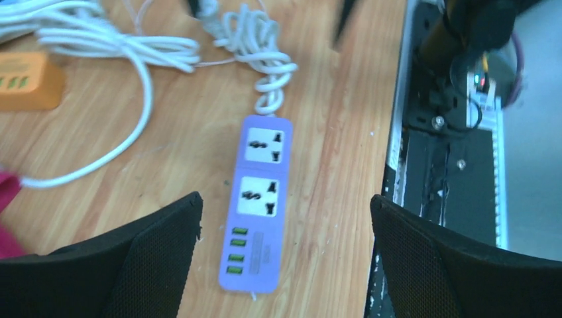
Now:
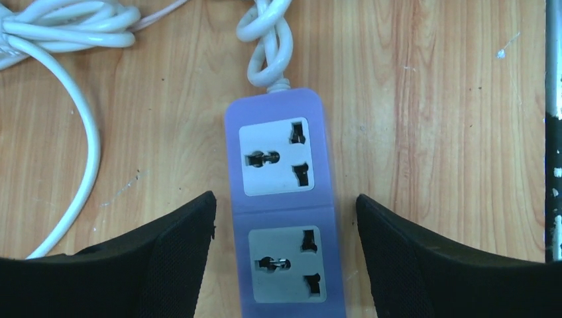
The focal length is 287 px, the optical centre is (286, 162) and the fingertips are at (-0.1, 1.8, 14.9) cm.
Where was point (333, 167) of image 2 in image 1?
[290, 158]
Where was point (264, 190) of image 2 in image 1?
[255, 159]
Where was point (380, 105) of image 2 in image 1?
[316, 141]
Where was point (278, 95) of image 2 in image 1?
[272, 118]
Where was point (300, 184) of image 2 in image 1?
[274, 160]
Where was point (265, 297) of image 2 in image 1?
[243, 211]
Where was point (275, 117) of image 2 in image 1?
[269, 127]
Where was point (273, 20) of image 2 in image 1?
[277, 87]
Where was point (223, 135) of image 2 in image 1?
[231, 133]
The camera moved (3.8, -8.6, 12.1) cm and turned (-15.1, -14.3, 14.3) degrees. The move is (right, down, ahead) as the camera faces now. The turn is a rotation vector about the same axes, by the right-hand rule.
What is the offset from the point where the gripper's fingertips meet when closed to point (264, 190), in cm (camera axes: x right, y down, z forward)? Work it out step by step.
In image 1: (255, 159)
Lens distortion: small
Corrected for the turn = (255, 159) rotated by (15.1, 14.3, -14.3) degrees = (317, 81)
Shift in y = 81 − 190 = -109 px
Pixels from centre = 81 − 162 = -81 px
Depth = (focal length × move down − pixels from centre × move ahead) / shift = (287 × (-8.6) − (-81) × 12.1) / (-109) = (-2468.2 − (-980.1)) / (-109) = -1488.1 / (-109) = 13.7 cm
Right of the camera = (x − centre x) × depth / focal length = (264 − 286) × 13.7 / 287 = -1.1 cm
Down from the camera = (y − centre y) × depth / focal length = (190 − 162) × 13.7 / 287 = 1.3 cm
From the fingertips = (right, down, depth) − fingertips = (-1.1, 1.3, 13.7) − (-0.1, 1.8, 14.9) = (-1.0, -0.5, -1.2) cm
Is that point where the fingertips would close? maybe
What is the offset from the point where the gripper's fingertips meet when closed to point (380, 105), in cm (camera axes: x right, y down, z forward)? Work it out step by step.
In image 1: (316, 141)
Lens distortion: small
Corrected for the turn = (316, 141) rotated by (15.1, 14.3, -14.3) degrees = (379, 41)
Shift in y = 41 − 105 = -64 px
Pixels from centre = 41 − 162 = -121 px
Depth = (focal length × move down − pixels from centre × move ahead) / shift = (287 × (-8.6) − (-121) × 12.1) / (-64) = (-2468.2 − (-1464.1)) / (-64) = -1004.1 / (-64) = 15.7 cm
Right of the camera = (x − centre x) × depth / focal length = (380 − 286) × 15.7 / 287 = 5.1 cm
Down from the camera = (y − centre y) × depth / focal length = (105 − 162) × 15.7 / 287 = -3.1 cm
From the fingertips = (right, down, depth) − fingertips = (5.1, -3.1, 15.7) − (-0.1, 1.8, 14.9) = (5.2, -4.9, 0.8) cm
Is that point where the fingertips would close? no
